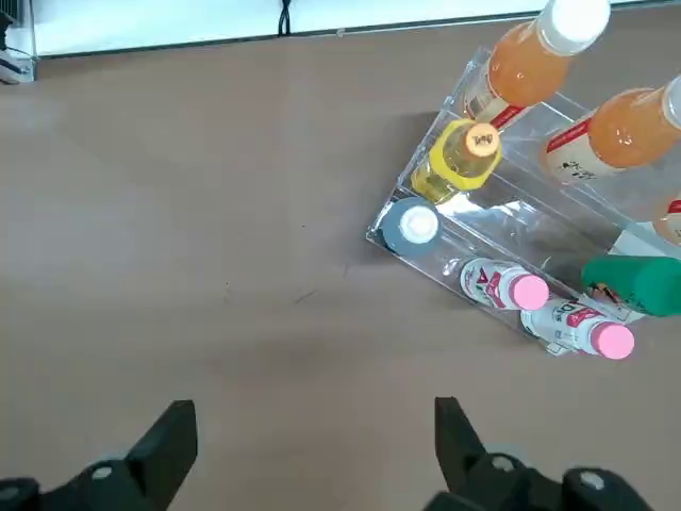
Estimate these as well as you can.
Measured along the approach axis, the fingertips are short of the green bottle by 278 millimeters.
To line the gripper up with the green bottle, it needs to move 329 millimeters to the right.
